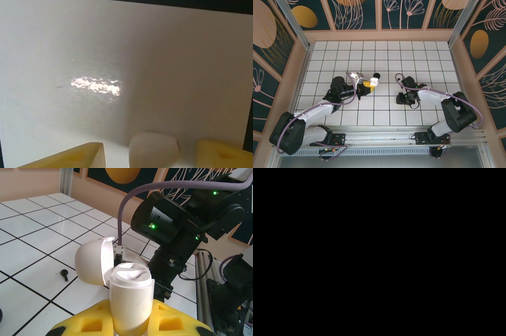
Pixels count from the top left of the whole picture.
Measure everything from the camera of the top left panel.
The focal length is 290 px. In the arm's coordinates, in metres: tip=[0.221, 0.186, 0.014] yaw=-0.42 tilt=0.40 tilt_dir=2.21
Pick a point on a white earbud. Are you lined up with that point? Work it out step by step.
White earbud: pixel (154, 160)
Where the gripper would land: (149, 156)
Gap right in the image ~ 0.002 m
Gap up in the image ~ 0.000 m
Image right, in the arm's axes = (cos(yaw), sin(yaw)) = (cos(-0.42), sin(-0.42)) = (0.913, -0.408)
Image up, in the arm's axes = (-sin(yaw), cos(yaw)) = (0.408, 0.913)
Move = gap right * image right + gap up * image up = 0.002 * (0.913, -0.408) + 0.000 * (0.408, 0.913) = (0.002, -0.001) m
New position = tip + move = (0.221, 0.186) + (0.002, -0.001) = (0.223, 0.185) m
Length of the move = sqrt(0.002**2 + (-0.001)**2) = 0.002 m
Lined up (within 0.02 m)? 0.002 < 0.02, so yes
